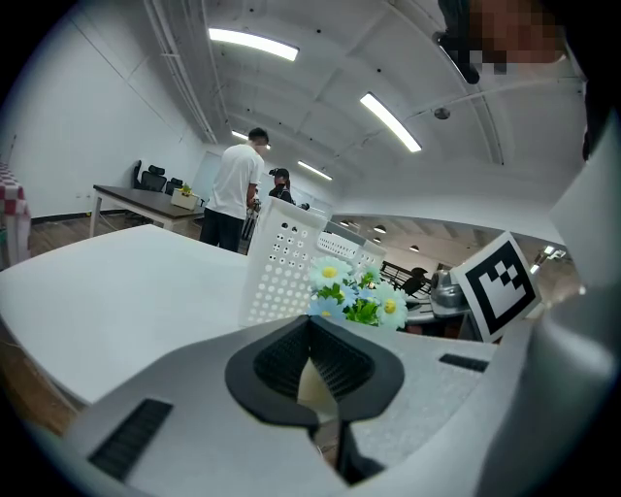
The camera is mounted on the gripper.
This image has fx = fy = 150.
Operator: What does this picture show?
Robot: It shows a wide fisheye view from a gripper over a white table in a bright indoor workspace, with items on the table and people standing in the background.
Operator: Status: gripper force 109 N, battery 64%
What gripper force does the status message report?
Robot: 109 N
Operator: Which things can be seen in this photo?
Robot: There are people, tables, office chairs, ceiling lights, artificial-looking flowers, a white perforated basket, a black-and-white square marker and a gripper.
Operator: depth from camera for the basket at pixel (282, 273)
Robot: 203 millimetres
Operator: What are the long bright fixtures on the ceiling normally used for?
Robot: Lighting the room
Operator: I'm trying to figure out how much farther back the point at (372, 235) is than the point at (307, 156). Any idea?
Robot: 766 millimetres
